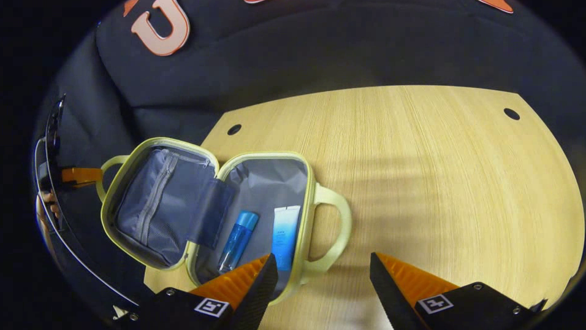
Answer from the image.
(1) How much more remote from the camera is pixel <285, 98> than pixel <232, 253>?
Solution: Approximately 32.9 cm.
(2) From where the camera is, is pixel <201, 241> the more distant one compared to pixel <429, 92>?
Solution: No.
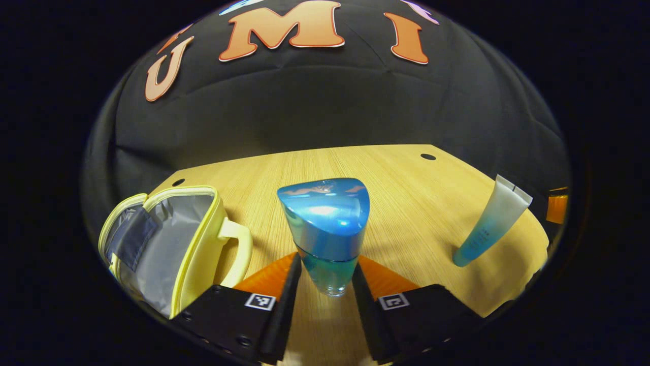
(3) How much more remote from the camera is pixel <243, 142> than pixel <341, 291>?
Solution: Approximately 33.6 cm.
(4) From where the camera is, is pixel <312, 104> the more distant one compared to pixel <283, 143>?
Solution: No.
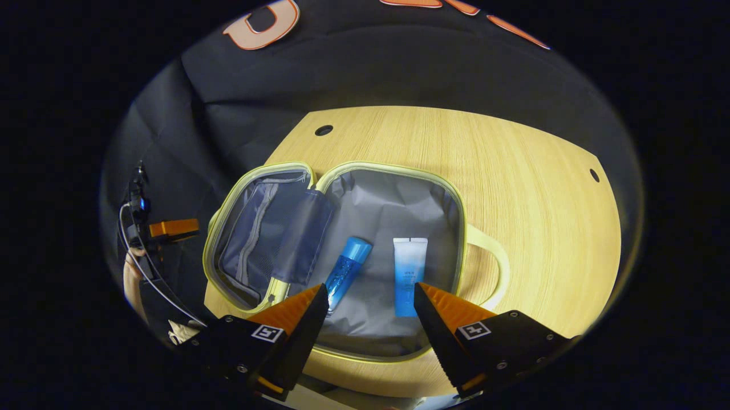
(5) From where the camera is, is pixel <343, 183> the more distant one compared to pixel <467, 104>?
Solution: No.
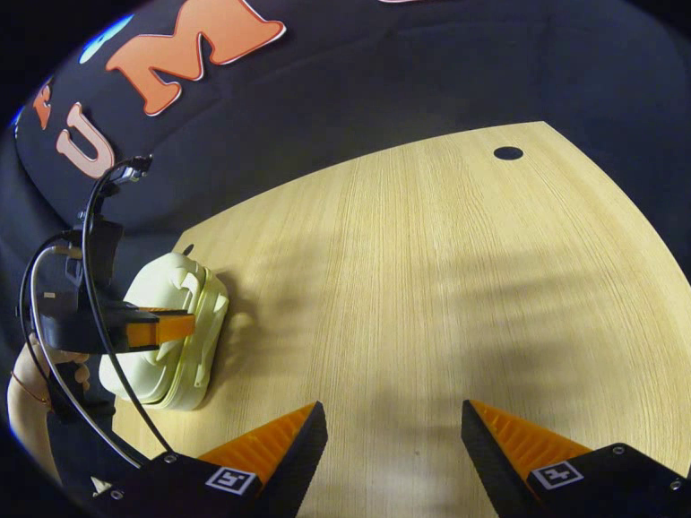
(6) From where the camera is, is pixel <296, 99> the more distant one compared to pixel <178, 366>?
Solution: Yes.
